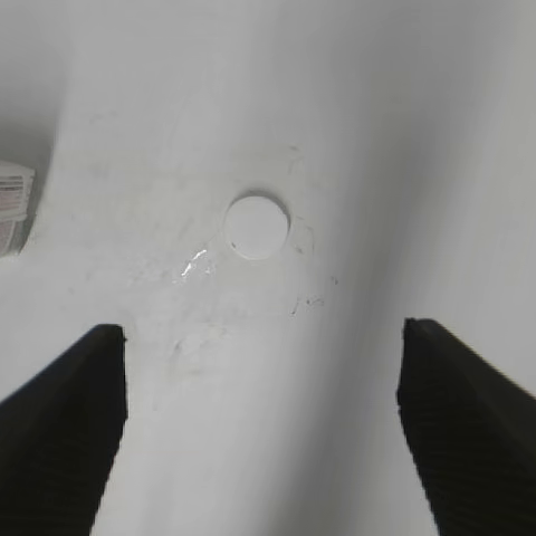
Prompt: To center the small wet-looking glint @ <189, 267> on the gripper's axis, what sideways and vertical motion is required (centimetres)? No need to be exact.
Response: 4 cm to the left, 8 cm down.

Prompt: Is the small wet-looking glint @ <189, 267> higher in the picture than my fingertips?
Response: Yes.

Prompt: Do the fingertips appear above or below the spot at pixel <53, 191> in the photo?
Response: Below.

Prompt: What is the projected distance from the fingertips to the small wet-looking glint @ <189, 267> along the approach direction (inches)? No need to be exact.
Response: 8 in.

